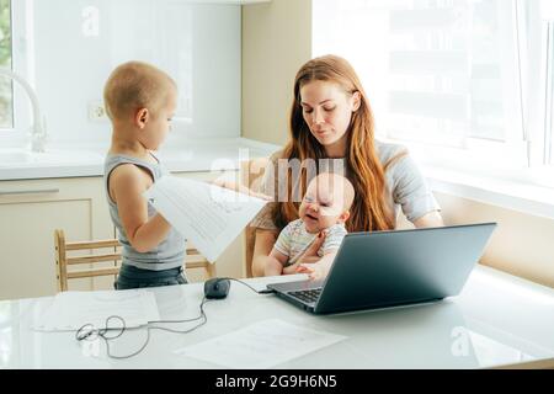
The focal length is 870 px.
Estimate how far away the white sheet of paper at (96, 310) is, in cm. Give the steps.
Opposite edges: (38, 312), (158, 308)
Actual size ≈ 25.5 cm
Size in pixels = √((158 − 38)² + (312 − 308)²) = 120 px
Depth = focal length × actual size / size in pixels = 870 × 25.5 / 120 = 184.9 cm
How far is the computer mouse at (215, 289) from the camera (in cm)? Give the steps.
Opposite edges: (203, 288), (230, 288)
Actual size ≈ 6.0 cm
Size in pixels = 230 − 203 = 27 px
Depth = focal length × actual size / size in pixels = 870 × 6.0 / 27 = 193.3 cm
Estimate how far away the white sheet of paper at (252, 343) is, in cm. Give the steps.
Opposite edges: (178, 352), (345, 336)
Actual size ≈ 31.6 cm
Size in pixels = √((345 − 178)² + (352 − 336)²) = 168 px
Depth = focal length × actual size / size in pixels = 870 × 31.6 / 168 = 163.6 cm
